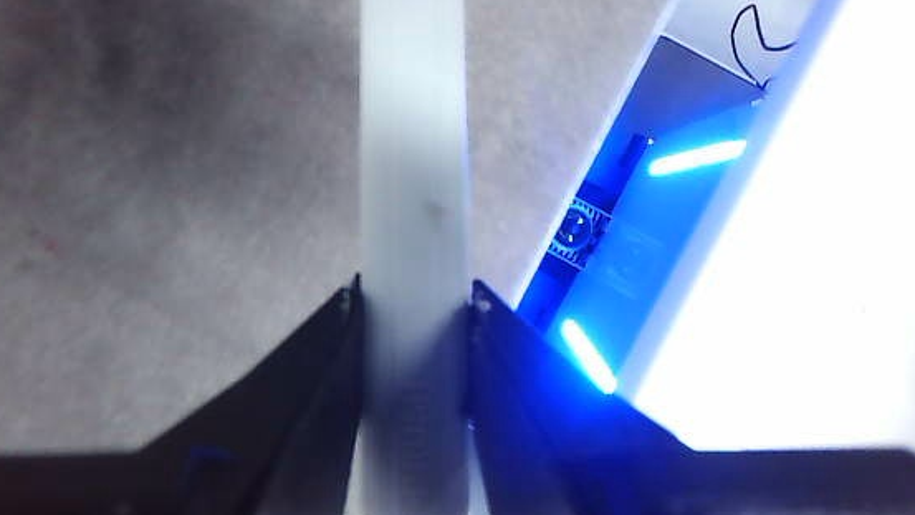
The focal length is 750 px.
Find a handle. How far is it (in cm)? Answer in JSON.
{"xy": [412, 173], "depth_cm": 11.6}
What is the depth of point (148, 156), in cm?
25.3
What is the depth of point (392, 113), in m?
0.116
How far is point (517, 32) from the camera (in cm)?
26.0
